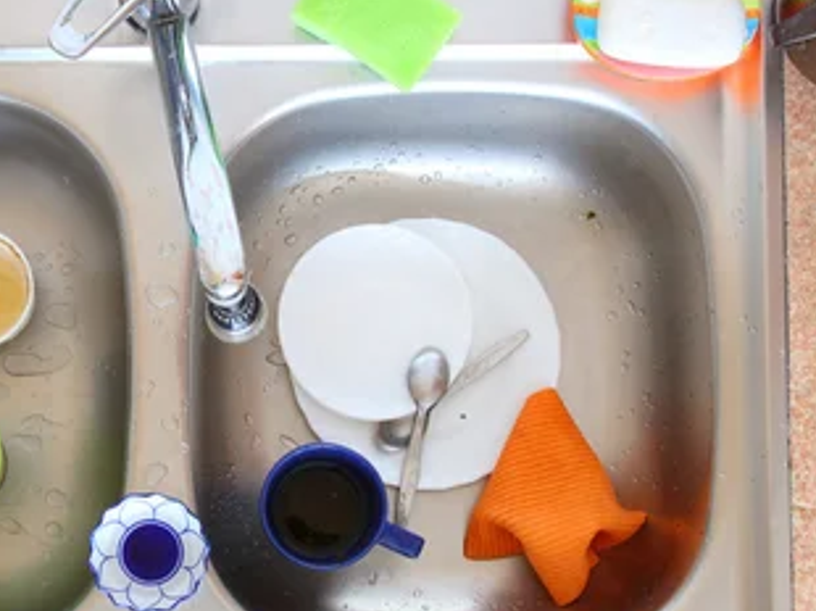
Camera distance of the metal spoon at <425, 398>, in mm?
960
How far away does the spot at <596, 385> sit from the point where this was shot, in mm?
989
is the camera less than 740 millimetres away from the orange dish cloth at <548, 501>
No
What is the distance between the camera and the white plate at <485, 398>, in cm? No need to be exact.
98
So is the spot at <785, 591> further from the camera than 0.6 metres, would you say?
Yes
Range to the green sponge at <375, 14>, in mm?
918
